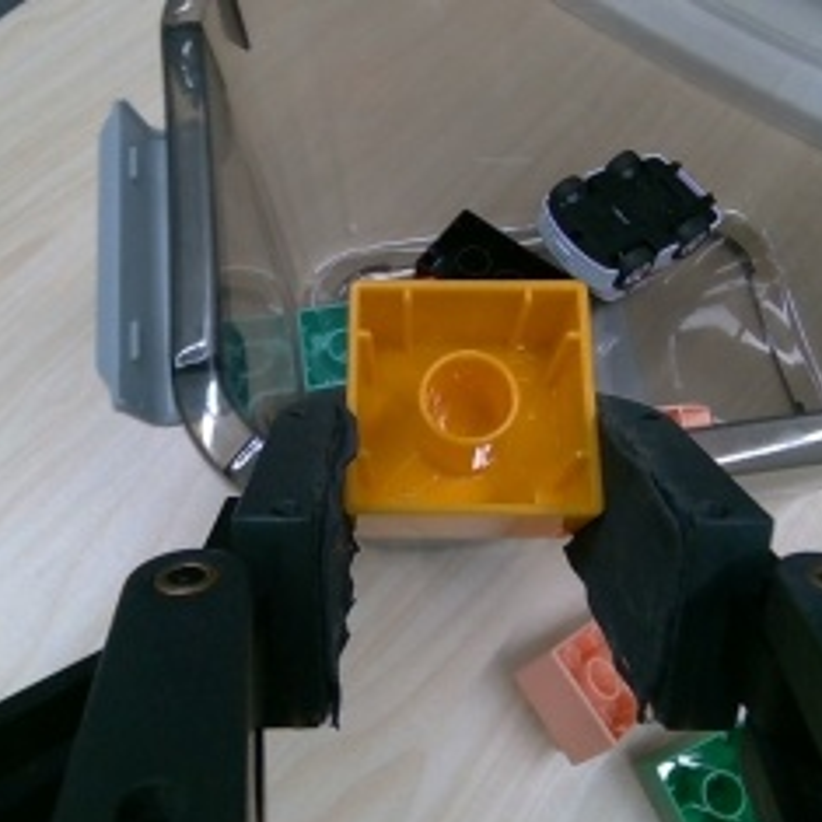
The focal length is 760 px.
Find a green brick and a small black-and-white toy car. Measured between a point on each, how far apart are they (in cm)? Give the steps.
Green brick: at (708, 792), depth ~ 22.5 cm
Small black-and-white toy car: at (627, 218), depth ~ 26.7 cm
Gap in the image plane ~ 18.2 cm
Depth gap = 26.7 - 22.5 = 4.2 cm
Total distance = sqrt(gap in the image plane**2 + depth gap**2) = sqrt(18.2**2 + 4.2**2) = 18.7 cm
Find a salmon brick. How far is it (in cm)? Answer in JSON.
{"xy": [578, 683], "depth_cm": 22.8}
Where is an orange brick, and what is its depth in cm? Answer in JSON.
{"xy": [466, 407], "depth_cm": 12.1}
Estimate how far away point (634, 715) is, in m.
0.227
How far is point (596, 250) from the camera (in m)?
0.259
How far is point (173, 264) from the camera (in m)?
0.165
